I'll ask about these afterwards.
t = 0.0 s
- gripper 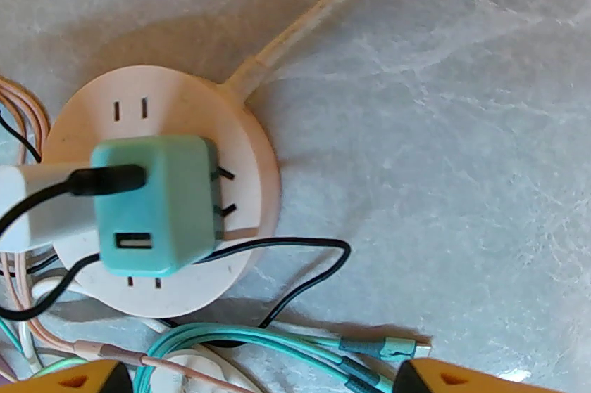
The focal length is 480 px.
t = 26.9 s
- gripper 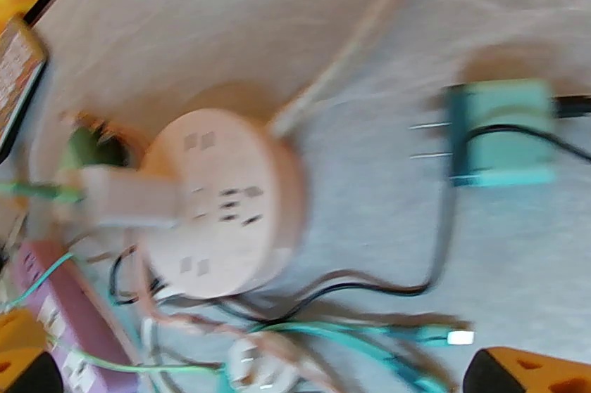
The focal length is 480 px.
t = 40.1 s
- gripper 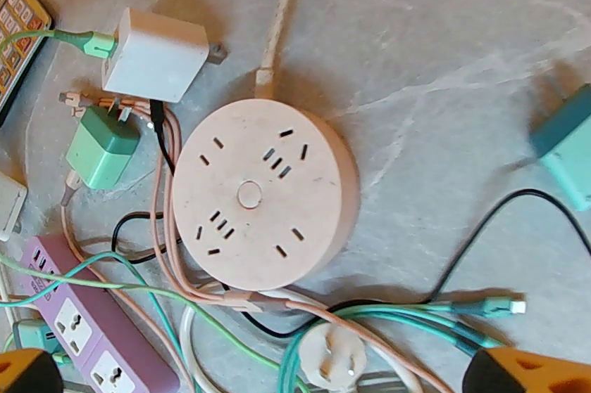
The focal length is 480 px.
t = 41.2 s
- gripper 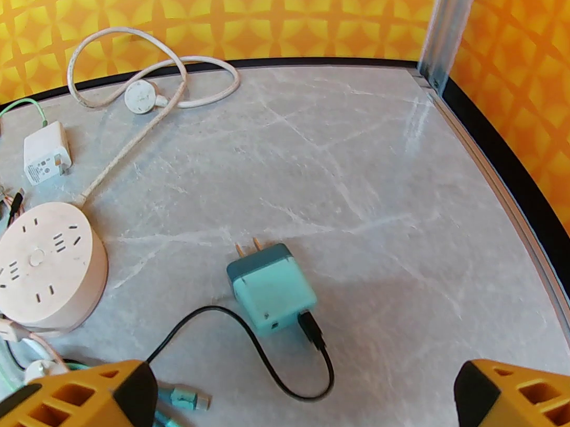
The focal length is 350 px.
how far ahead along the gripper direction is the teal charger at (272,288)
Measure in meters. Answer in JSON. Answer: {"answer_m": 0.094}
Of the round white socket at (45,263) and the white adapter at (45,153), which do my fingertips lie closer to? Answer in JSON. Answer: {"answer": "round white socket"}
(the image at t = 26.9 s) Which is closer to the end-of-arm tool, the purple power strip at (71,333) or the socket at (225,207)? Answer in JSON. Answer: {"answer": "socket"}
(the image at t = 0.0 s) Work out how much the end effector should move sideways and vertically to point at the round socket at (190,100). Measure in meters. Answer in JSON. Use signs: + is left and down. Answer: {"left_m": 0.024, "down_m": -0.016}
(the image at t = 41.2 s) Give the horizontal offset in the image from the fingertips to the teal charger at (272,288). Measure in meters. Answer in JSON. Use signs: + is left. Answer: {"left_m": 0.016}
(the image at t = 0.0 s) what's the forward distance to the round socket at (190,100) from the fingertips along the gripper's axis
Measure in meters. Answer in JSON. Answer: {"answer_m": 0.102}
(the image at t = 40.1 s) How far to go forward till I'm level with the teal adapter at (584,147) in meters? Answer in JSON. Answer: {"answer_m": 0.088}
